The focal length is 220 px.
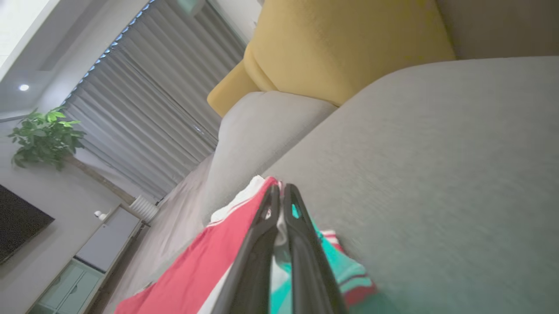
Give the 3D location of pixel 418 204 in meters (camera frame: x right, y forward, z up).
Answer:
(0.113, 0.175, -0.024)

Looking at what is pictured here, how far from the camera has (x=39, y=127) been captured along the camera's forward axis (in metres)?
2.39

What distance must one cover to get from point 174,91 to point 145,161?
1.27 metres

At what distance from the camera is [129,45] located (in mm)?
2972

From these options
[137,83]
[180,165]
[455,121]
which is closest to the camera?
[455,121]

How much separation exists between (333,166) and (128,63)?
12.841 feet

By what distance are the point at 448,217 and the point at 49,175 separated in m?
3.77

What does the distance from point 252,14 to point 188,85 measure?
1.88 meters

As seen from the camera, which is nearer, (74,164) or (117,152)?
(74,164)

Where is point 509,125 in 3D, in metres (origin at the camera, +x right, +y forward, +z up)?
(0.190, 0.170, 0.041)

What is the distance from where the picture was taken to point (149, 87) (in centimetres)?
320.6

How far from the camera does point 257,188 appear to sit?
14.95 inches

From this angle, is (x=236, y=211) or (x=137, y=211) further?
(x=137, y=211)

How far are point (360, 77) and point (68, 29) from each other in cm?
371.5

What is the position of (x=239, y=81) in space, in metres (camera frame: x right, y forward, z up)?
(-0.482, 2.587, 1.127)

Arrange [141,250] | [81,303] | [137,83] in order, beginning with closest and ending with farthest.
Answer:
1. [81,303]
2. [141,250]
3. [137,83]

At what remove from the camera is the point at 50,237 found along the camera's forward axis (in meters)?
2.08

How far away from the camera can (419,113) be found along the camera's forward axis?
0.25 meters

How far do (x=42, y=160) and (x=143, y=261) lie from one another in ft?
6.61

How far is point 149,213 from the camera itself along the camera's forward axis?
3074 mm

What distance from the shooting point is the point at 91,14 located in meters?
2.57

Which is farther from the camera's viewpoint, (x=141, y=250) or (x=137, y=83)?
(x=137, y=83)
